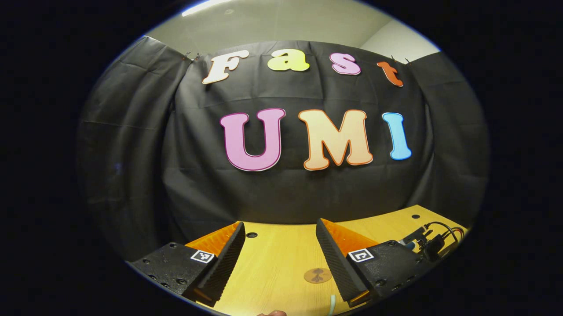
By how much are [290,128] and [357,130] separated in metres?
0.32

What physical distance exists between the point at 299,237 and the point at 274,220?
0.590 ft

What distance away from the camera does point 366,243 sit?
80 millimetres

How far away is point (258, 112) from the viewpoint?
1.938ft

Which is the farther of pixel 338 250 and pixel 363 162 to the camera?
pixel 363 162

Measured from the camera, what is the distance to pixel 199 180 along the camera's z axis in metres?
0.61

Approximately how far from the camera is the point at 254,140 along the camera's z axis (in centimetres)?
60.4

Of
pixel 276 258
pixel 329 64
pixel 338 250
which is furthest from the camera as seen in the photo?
pixel 329 64

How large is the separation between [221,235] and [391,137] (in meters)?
0.82

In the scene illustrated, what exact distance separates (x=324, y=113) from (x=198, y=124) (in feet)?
2.05

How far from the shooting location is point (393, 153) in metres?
0.57

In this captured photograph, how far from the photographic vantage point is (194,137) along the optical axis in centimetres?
61.1

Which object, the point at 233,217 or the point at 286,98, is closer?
the point at 286,98

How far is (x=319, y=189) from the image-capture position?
608 mm

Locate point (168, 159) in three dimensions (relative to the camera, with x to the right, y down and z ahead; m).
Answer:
(-0.626, -0.012, 0.595)

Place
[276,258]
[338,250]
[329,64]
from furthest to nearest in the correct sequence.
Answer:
[329,64], [276,258], [338,250]

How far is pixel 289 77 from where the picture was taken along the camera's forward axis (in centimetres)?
59.1

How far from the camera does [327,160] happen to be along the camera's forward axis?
59.3 centimetres

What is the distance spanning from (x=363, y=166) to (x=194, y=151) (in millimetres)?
840

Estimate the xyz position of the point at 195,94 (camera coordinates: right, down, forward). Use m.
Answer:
(-0.506, -0.448, 0.627)

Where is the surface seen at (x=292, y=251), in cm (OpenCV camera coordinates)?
(3.7, 36.8, 40.6)

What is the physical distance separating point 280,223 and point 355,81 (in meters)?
0.93
